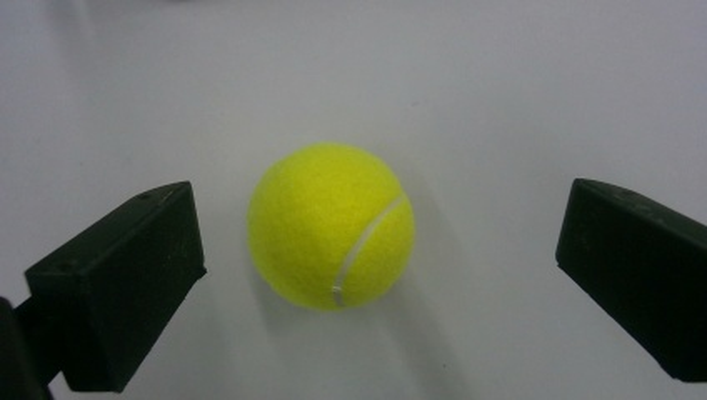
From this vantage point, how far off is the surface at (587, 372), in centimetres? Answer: It's roughly 16.2 centimetres from the lens.
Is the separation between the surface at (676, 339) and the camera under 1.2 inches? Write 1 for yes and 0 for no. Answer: 0
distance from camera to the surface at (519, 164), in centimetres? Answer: Looks like 19.8 centimetres.
